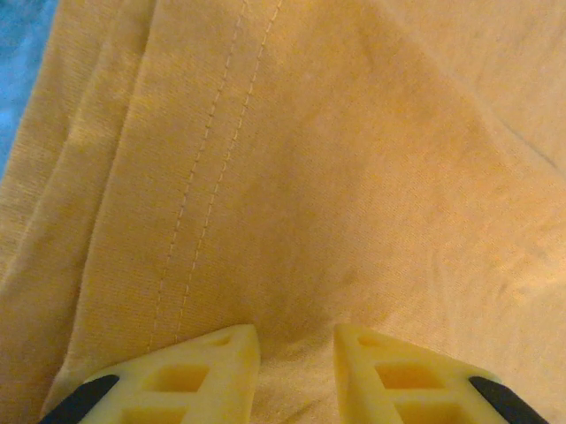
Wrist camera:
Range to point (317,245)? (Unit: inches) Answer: It's about 3.7 in away.
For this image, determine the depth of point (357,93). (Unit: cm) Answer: 9.2 cm, roughly.
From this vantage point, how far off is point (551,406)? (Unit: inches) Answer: About 6.5 in from the camera.
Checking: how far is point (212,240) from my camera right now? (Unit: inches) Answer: Roughly 3.2 in.
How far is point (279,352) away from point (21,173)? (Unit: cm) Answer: That's roughly 7.2 cm.
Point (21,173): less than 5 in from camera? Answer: yep
